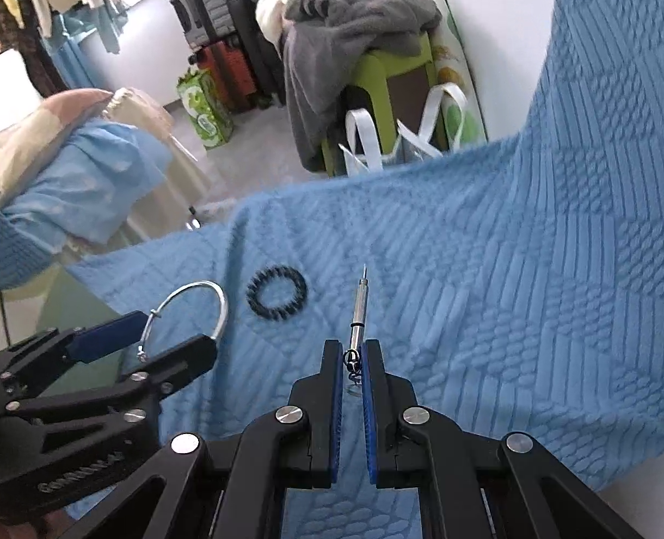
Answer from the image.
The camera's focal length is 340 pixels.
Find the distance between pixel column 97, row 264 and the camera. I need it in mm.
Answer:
412 millimeters
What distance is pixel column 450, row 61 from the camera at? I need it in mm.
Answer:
645 millimeters
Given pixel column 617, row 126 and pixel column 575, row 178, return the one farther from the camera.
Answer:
pixel column 575, row 178
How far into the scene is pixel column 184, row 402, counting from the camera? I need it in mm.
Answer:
242 millimeters
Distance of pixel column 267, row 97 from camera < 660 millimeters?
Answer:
no
